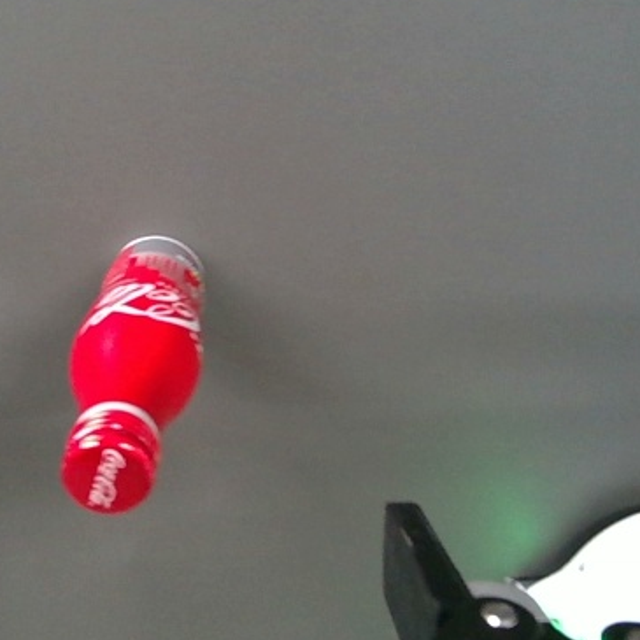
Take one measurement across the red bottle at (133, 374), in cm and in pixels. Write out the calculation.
True size ≈ 4.9 cm
Edges: (71, 370), (197, 380)
Apparent size = √((197 − 71)² + (380 − 370)²) = 126 px
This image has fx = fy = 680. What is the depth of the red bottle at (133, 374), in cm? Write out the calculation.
Distance = focal length × true size / apparent size = 680 × 4.9 / 126 = 26.4 cm
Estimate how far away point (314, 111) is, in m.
0.35
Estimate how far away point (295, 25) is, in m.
0.34
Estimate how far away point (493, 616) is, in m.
0.09
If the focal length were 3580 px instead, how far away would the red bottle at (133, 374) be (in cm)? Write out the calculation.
Distance = focal length × true size / apparent size = 3580 × 4.9 / 126 = 139.2 cm
